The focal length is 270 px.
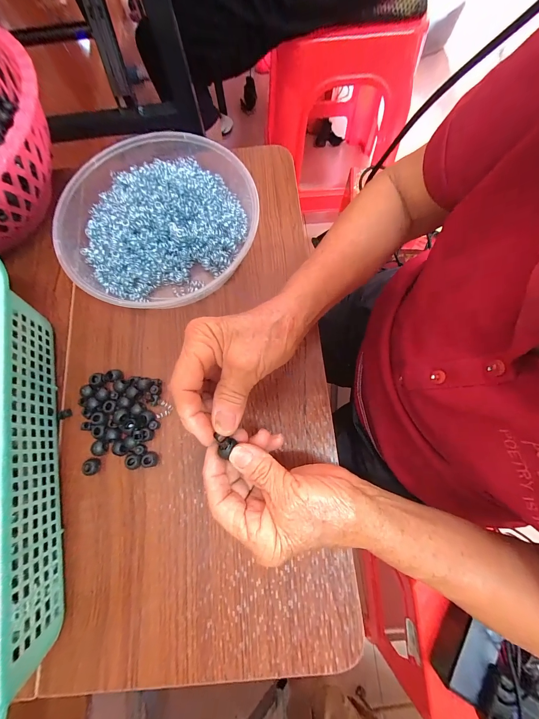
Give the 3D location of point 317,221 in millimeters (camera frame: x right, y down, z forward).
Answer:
(170, -491, 970)

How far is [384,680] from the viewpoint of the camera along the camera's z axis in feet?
2.09

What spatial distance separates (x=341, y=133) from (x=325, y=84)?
56.9cm

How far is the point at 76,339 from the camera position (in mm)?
318

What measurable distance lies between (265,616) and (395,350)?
0.947ft

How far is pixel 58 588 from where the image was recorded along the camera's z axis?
9.53 inches

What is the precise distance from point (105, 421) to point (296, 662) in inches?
10.93

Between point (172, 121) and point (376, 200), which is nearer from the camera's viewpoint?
point (376, 200)

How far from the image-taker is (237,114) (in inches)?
49.80

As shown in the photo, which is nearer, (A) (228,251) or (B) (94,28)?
(A) (228,251)

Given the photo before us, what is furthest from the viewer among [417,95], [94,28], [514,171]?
[417,95]

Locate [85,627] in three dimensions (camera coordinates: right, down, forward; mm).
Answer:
(-171, 250, 255)

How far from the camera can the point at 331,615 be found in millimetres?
242

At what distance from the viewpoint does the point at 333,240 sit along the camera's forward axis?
0.25 metres

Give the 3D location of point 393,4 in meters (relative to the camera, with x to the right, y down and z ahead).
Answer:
(0.248, -0.712, 0.548)

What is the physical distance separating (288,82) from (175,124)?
34.1 cm

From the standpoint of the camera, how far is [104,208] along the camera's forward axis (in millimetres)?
335

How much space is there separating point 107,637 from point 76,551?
0.263ft

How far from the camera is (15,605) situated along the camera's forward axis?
0.19 m

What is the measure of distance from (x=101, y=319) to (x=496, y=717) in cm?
72.0

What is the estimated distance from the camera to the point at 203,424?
0.609 feet

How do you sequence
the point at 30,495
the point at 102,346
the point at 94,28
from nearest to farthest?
the point at 30,495 < the point at 102,346 < the point at 94,28

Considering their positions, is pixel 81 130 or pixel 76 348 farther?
pixel 81 130
